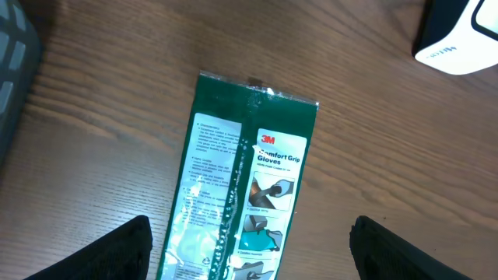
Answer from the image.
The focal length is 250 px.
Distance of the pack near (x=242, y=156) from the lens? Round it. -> It's roughly 27 cm from the lens.
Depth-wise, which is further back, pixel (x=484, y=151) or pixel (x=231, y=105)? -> The more distant is pixel (x=484, y=151).
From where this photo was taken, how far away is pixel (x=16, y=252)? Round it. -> Close to 24 cm.
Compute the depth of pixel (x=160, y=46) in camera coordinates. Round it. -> Pixel (x=160, y=46) sits about 26 cm away.
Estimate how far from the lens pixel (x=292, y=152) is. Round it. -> Looks like 29 cm.
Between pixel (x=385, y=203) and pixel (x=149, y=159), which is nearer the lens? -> That's pixel (x=149, y=159).
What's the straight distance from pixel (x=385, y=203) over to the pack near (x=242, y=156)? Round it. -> That's roughly 22 cm.
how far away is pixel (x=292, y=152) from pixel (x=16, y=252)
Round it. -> Just about 29 cm.
